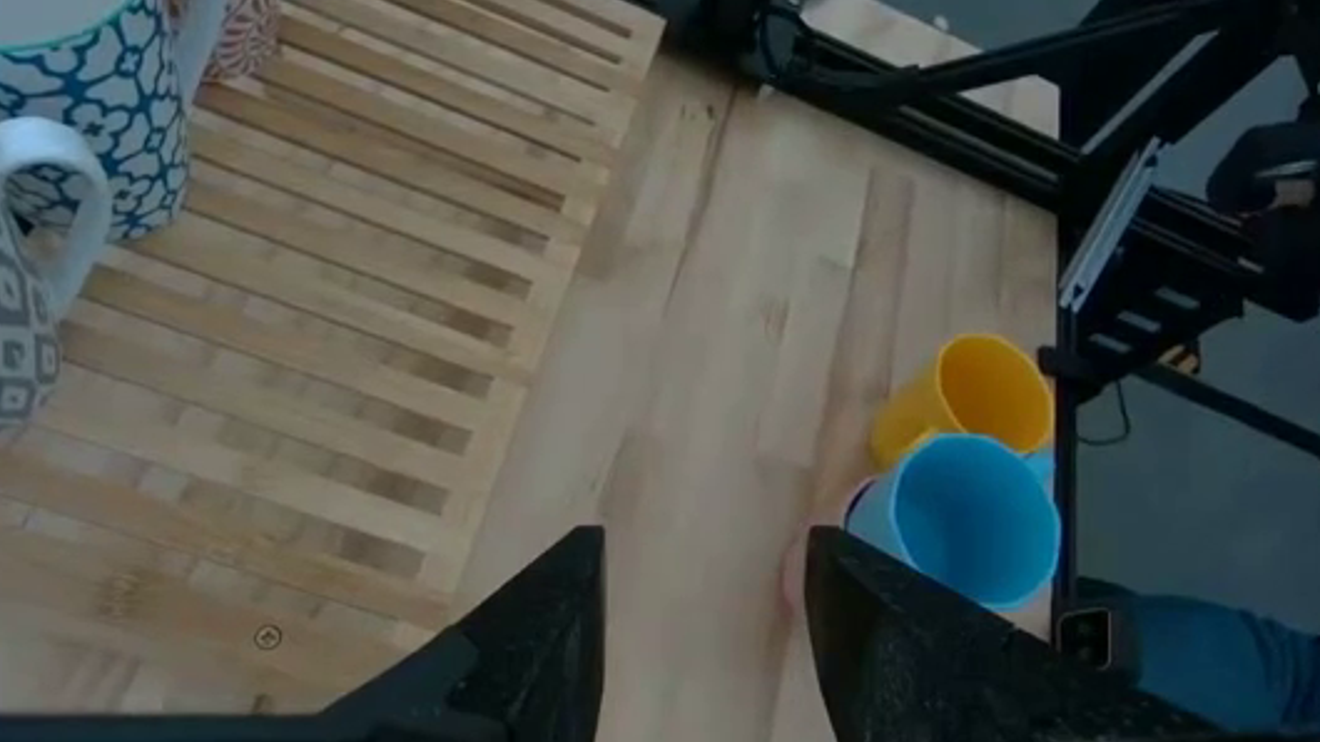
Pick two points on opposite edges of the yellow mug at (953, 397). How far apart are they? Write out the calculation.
Real size: about 10.3 cm
Edge pixels: (889, 404), (1047, 389)
Size in pixels = sqrt((1047 - 889)^2 + (404 - 389)^2) = 159 px
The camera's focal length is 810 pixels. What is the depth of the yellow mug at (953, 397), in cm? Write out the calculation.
Distance = focal length * real size / size in pixels = 810 * 10.3 / 159 = 52.5 cm
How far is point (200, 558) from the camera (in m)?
0.286
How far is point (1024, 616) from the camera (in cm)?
57.9
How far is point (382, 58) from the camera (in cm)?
39.9
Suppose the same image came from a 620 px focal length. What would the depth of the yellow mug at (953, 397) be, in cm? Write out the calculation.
Distance = focal length * real size / size in pixels = 620 * 10.3 / 159 = 40.2 cm
